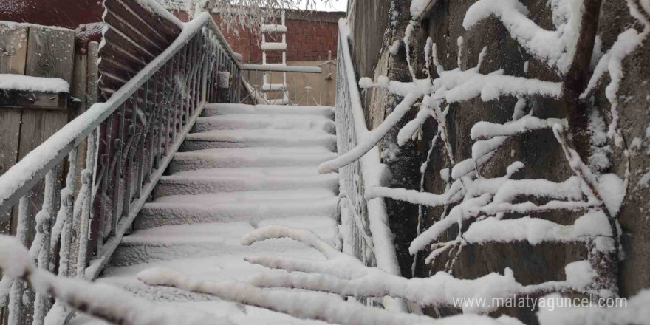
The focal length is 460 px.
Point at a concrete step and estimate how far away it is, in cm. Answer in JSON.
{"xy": [236, 207], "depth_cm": 290.7}
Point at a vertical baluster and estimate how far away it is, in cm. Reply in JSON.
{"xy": [90, 202], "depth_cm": 220.2}
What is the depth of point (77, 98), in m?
2.287
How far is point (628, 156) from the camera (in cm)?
88.3
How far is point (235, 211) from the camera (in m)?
2.903
